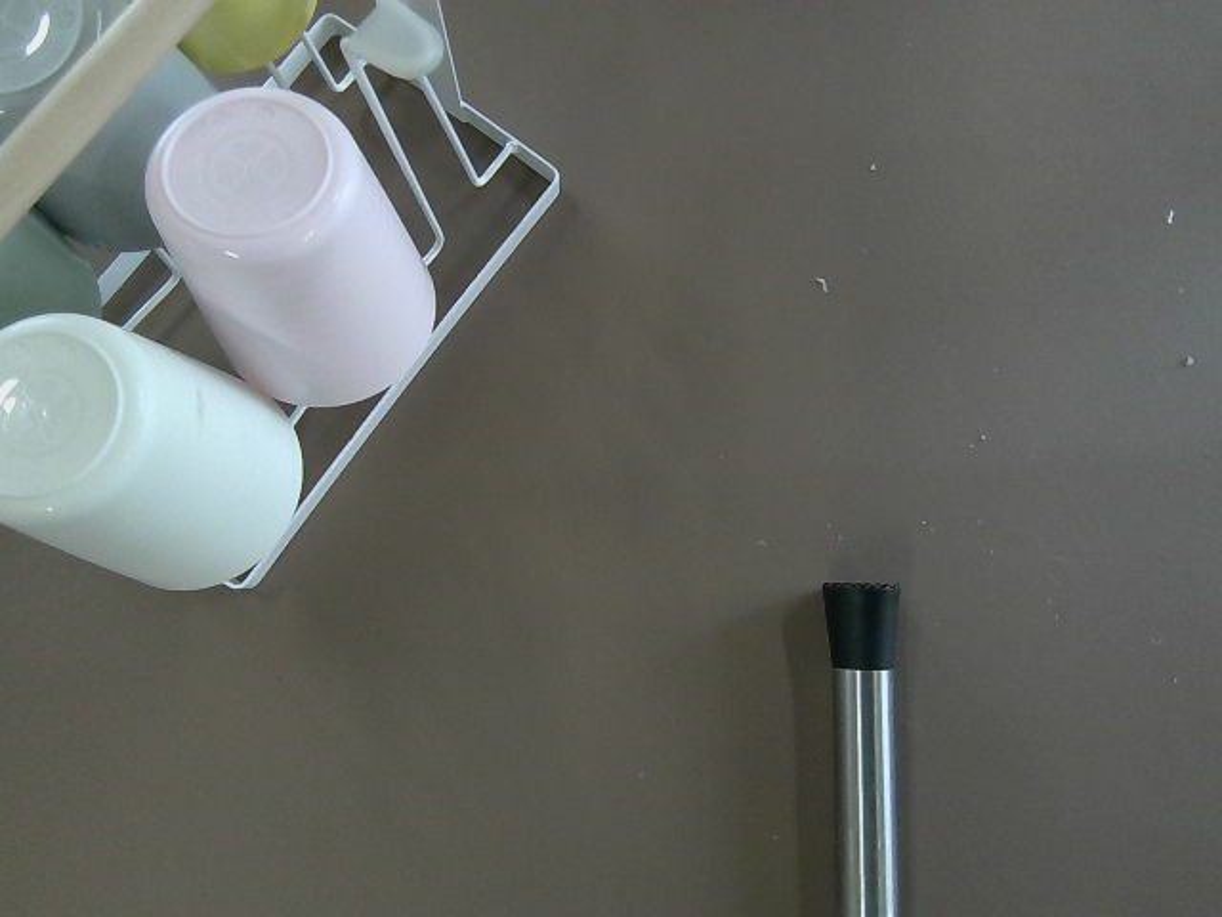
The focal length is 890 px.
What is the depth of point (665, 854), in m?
0.373
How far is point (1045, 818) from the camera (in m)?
0.385
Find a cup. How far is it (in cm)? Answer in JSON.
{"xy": [294, 253], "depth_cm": 23.4}
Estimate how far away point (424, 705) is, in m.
0.374
